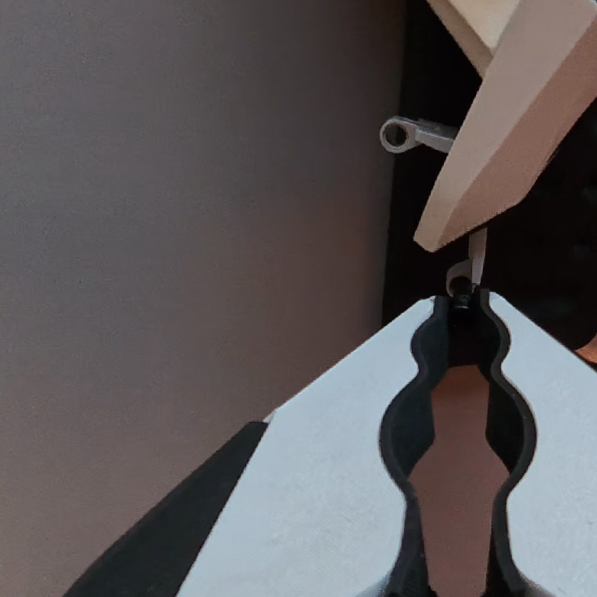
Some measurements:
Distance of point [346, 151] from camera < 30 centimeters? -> Yes
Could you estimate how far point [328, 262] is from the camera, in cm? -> It's about 20.7 centimeters away.
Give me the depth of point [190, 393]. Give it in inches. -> Point [190, 393] sits about 8.1 inches away.
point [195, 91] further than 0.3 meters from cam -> No
